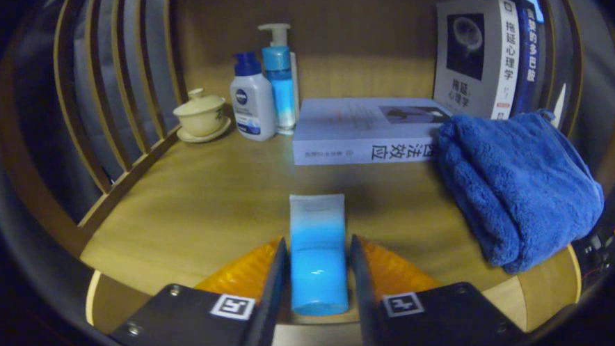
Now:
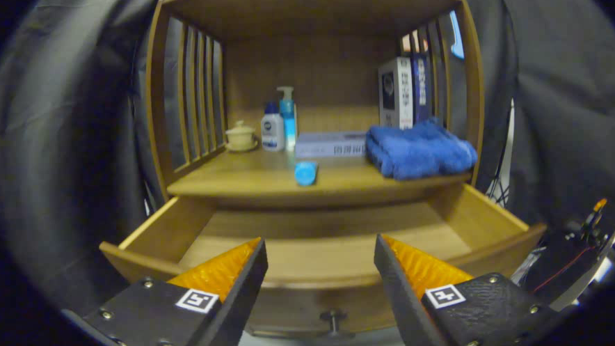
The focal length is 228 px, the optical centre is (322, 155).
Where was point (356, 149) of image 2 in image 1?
[413, 151]
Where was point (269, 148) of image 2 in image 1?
[249, 135]
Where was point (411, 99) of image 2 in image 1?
[516, 70]
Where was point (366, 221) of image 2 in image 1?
hidden
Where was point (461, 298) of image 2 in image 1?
on the gripper
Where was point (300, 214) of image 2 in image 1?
hidden
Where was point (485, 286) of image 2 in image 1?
on the gripper
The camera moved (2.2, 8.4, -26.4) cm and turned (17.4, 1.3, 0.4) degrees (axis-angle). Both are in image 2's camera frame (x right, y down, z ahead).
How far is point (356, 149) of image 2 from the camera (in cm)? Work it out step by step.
In image 1: (413, 151)
Lens distortion: small
With the camera's turn undone = (413, 151) rotated by (-17.4, -1.3, -0.4) degrees = (411, 221)
Shift in y = 221 - 149 = 72 px
Pixels from centre = 221 - 155 = 66 px
Depth = (focal length × move down - pixels from centre × move ahead) / shift = (228 × 8.4 - 66 × (-26.4)) / 72 = (1915.2 - (-1742.4)) / 72 = 3657.6 / 72 = 50.8 cm
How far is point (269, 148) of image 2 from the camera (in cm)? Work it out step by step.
In image 1: (249, 135)
Lens distortion: small
With the camera's turn undone = (249, 135) rotated by (-17.4, -1.3, -0.4) degrees = (242, 206)
Shift in y = 206 - 148 = 58 px
Pixels from centre = 206 - 155 = 51 px
Depth = (focal length × move down - pixels from centre × move ahead) / shift = (228 × 8.4 - 51 × (-26.4)) / 58 = (1915.2 - (-1346.4)) / 58 = 3261.6 / 58 = 56.2 cm
